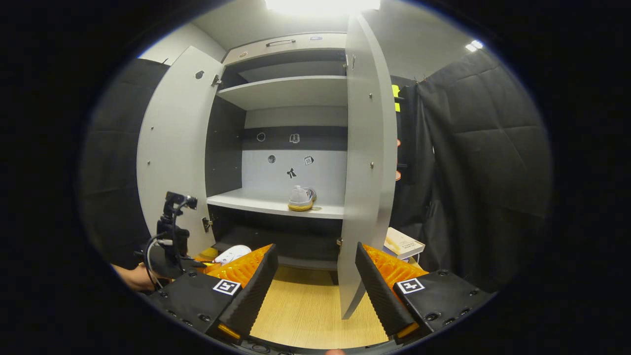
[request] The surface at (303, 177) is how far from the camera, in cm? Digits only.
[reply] 68.7
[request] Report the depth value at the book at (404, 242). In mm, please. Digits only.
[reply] 590
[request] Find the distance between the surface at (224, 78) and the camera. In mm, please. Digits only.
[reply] 422
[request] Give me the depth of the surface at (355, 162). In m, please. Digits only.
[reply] 0.284
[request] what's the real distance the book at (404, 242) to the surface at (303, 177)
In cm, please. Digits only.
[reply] 57.7
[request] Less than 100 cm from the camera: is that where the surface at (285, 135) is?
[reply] Yep
